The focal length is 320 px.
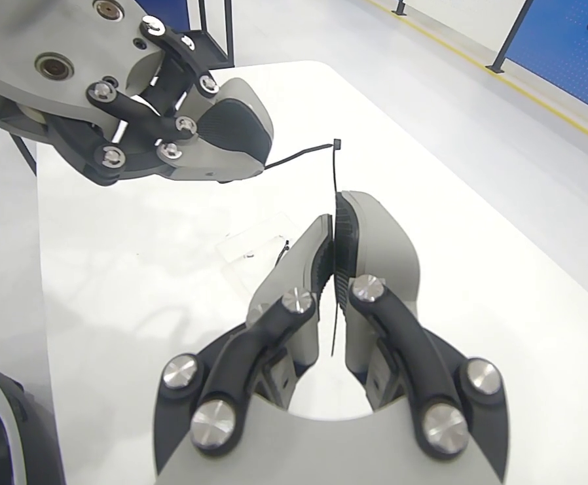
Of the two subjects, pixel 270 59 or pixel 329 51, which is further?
pixel 329 51

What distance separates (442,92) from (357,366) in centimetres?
269.7

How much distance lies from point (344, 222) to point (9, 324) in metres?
1.272

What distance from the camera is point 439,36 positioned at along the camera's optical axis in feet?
9.690

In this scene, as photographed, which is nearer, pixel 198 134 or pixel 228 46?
pixel 198 134

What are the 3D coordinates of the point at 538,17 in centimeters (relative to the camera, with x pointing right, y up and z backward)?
(197.5, 181.1, -210.5)

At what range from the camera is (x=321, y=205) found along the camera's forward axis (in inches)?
17.93

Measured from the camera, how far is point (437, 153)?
5.706 ft

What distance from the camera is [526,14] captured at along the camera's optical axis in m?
2.171

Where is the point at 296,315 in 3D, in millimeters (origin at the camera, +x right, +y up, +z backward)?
(2, -19, -83)

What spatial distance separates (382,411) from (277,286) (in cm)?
4.5

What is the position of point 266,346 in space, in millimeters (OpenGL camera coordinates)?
(-6, -25, -79)

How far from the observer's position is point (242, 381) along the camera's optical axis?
0.070 metres

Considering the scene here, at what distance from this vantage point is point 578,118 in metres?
2.099

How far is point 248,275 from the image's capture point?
37.7 cm

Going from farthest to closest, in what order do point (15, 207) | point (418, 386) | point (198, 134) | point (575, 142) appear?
point (575, 142) → point (15, 207) → point (198, 134) → point (418, 386)

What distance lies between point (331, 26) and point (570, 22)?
1.992m

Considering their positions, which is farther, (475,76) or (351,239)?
(475,76)

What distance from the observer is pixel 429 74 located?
2387 millimetres

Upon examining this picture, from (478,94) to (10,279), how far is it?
118.30 inches

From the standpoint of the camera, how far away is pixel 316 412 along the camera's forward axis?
0.971ft

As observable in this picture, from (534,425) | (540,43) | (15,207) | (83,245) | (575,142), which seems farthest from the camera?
(540,43)

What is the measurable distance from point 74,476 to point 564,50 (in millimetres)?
3320
